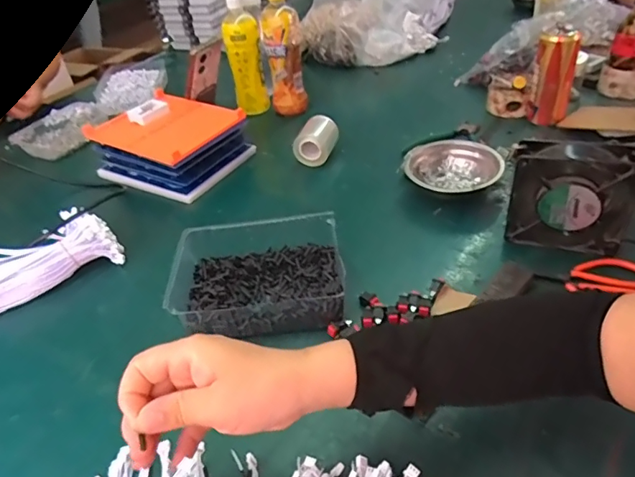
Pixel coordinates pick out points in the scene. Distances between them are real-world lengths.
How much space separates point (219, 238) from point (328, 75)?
2.416 feet

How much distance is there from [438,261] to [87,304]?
417 mm

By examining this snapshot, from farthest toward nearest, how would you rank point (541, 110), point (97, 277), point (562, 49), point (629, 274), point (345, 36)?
point (345, 36), point (541, 110), point (562, 49), point (97, 277), point (629, 274)

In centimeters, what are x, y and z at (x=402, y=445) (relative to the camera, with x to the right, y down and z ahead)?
(7.1, 17.2, 40.4)

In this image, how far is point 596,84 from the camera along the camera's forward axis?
0.913 m

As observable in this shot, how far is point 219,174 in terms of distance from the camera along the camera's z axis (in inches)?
30.62

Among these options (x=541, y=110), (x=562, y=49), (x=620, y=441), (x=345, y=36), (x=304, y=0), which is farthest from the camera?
(x=304, y=0)

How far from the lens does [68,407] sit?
18.08 inches

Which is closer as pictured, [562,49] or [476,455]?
[476,455]

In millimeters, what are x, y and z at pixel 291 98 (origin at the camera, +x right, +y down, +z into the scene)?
(-50, -270, 933)

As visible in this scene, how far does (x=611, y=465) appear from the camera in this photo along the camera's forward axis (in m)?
0.371

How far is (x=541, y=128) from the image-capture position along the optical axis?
31.60 inches

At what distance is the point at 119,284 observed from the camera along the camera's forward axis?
0.598 meters

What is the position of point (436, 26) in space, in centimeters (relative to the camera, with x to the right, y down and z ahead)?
(30.2, -53.8, 122.9)

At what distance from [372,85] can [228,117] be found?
17.92 inches

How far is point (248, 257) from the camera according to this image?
0.580m

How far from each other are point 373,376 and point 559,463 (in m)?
0.180

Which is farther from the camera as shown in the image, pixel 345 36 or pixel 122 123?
pixel 345 36

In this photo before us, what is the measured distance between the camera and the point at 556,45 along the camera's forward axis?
2.361 feet

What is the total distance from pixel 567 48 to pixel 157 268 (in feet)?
2.182

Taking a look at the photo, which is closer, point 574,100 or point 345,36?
point 574,100

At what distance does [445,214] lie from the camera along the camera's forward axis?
2.143 feet

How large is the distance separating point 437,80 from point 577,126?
35.0 cm
